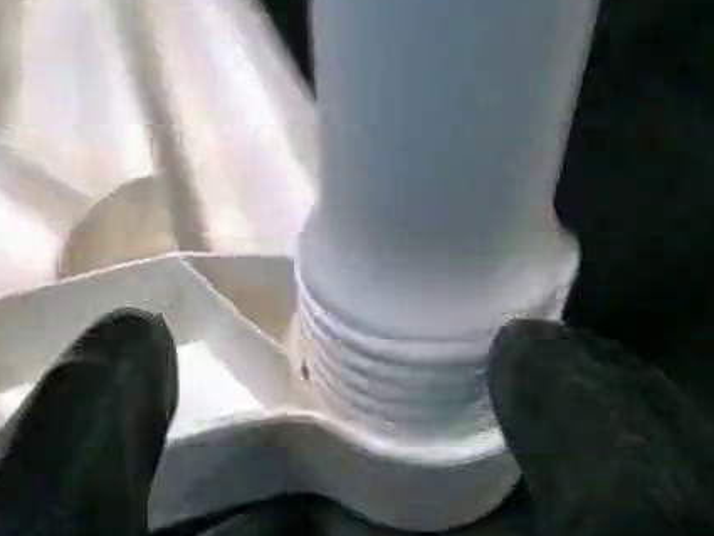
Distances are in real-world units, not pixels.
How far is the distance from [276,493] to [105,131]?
0.15 m

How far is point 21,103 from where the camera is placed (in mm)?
261

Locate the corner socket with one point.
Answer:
(414, 471)

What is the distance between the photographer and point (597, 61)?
29.8 centimetres

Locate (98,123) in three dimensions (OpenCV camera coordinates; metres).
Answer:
(-0.097, -0.055, 0.246)

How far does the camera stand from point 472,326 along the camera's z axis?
0.11 metres

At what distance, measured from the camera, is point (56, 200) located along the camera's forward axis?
0.21 m

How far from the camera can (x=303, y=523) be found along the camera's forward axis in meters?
0.15

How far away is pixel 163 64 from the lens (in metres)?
0.27

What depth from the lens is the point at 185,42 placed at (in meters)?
0.28

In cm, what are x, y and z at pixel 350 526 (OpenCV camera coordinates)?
(-0.2, 5.9, 15.1)

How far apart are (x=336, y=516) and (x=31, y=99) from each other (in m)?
0.21

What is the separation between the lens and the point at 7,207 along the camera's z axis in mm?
216
